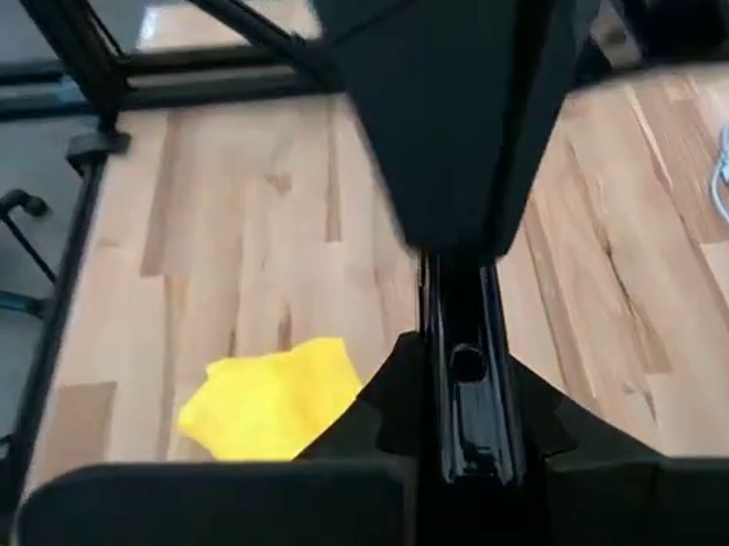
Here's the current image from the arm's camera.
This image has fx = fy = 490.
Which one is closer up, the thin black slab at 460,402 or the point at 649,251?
The thin black slab at 460,402.
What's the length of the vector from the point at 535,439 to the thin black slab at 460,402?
1.1 cm.
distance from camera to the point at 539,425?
6.4 cm.
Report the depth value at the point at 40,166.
166.8 cm.
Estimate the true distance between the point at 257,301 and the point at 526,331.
23.1 cm.
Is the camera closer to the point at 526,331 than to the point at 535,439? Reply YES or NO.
NO.
